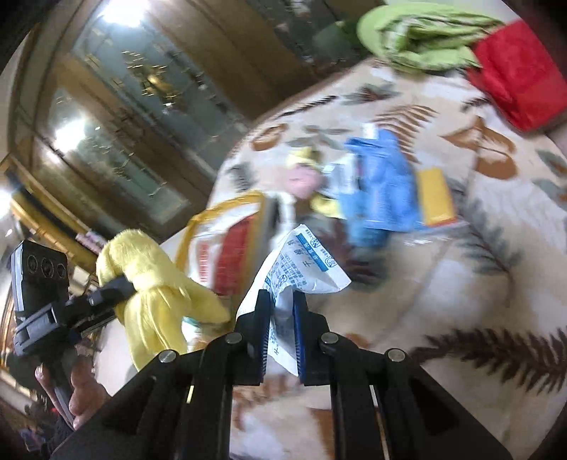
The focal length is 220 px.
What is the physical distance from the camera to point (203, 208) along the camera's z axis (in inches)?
63.77

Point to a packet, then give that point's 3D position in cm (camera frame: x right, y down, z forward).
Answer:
(301, 262), at (1.1, 1.2, 12.2)

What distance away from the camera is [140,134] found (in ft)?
3.561

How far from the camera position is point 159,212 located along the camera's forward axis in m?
1.668

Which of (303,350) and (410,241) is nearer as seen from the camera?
(303,350)

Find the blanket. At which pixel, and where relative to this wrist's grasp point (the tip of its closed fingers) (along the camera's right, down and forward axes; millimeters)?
(460,283), offset (163, 3, 18)

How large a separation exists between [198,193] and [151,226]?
72.1 centimetres

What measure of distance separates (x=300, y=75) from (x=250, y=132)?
535mm

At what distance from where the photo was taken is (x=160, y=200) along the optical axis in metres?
1.566

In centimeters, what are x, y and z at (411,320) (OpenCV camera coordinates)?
(11.7, 7.2, 16.1)

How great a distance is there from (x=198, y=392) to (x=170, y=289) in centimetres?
11.0

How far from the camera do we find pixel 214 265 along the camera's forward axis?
0.341 metres

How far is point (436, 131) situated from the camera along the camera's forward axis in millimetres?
243

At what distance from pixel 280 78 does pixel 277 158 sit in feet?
2.506

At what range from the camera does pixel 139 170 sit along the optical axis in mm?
1313

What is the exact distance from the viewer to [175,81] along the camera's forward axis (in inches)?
33.38

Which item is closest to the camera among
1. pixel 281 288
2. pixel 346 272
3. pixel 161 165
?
pixel 281 288

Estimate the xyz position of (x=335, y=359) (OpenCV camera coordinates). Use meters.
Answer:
(0.018, 0.041, 0.066)

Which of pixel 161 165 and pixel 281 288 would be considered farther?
pixel 161 165
